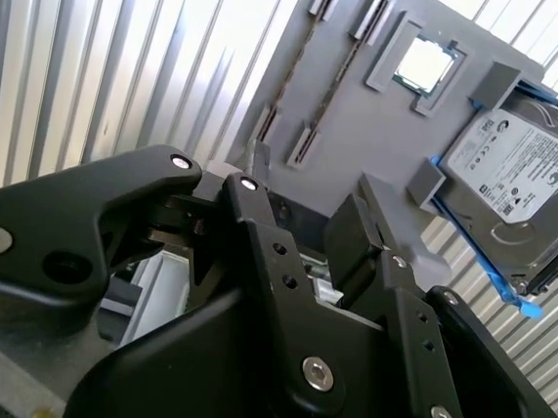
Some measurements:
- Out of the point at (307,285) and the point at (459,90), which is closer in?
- The point at (307,285).
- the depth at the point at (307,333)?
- Approx. 7.0 centimeters.
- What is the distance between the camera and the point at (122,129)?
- Approx. 33.2 centimeters.
